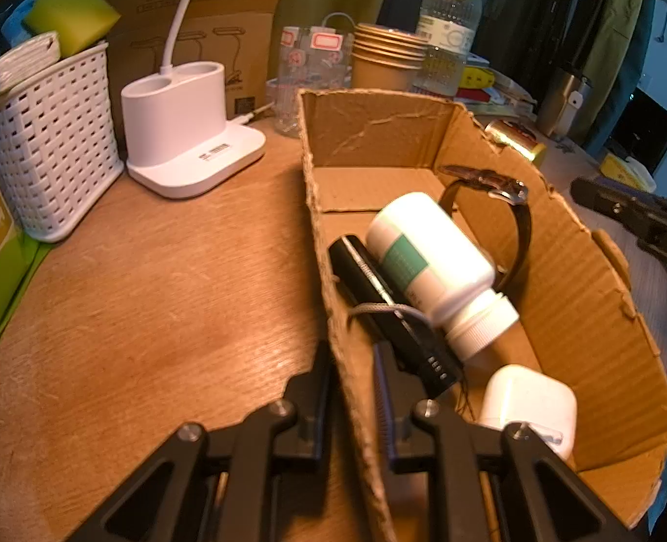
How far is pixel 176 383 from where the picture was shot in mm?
111

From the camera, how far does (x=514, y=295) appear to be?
0.511 ft

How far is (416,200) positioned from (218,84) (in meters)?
0.185

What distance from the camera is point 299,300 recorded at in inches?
5.79

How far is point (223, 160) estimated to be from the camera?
0.649 feet

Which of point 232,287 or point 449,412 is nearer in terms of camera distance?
point 449,412

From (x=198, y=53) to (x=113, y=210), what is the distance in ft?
0.506

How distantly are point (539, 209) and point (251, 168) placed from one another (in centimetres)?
19.7

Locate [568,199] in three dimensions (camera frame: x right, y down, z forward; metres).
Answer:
(0.295, -0.094, 0.284)

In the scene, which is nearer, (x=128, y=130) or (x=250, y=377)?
(x=250, y=377)

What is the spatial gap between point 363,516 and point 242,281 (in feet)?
0.407

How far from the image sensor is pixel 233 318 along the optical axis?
0.136 metres

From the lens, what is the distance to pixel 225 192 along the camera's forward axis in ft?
0.628

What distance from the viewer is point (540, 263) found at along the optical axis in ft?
0.447

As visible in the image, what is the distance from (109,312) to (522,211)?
212 mm

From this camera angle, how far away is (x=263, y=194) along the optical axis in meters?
0.194

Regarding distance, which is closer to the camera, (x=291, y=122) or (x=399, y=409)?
(x=399, y=409)

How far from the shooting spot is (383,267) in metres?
0.138

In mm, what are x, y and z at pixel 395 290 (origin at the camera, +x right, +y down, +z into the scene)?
(28, 9, 131)

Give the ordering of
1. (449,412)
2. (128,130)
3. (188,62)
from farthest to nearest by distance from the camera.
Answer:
(188,62), (128,130), (449,412)

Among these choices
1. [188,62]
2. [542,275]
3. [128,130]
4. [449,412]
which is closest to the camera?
[449,412]

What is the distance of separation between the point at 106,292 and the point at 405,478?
0.572 ft

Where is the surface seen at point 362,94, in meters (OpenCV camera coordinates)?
(0.019, -0.123, 0.181)
